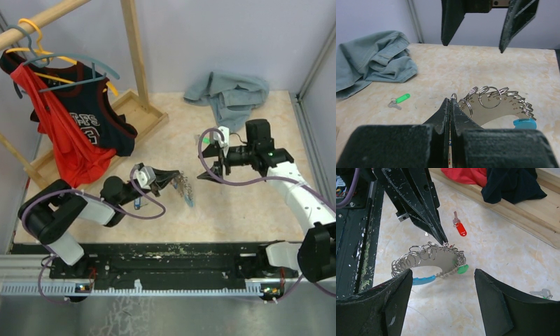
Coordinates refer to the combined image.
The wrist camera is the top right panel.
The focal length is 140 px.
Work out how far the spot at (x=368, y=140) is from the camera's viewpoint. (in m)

It's about 0.032 m away.

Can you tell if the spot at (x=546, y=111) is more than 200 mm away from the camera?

yes

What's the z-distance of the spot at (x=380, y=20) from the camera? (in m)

0.609 m or so.

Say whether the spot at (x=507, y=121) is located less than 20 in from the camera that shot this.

yes

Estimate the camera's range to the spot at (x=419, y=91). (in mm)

The spot at (x=419, y=91) sits about 442 mm away.

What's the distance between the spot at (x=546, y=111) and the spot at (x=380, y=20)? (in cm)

I'd say 70.6 cm.

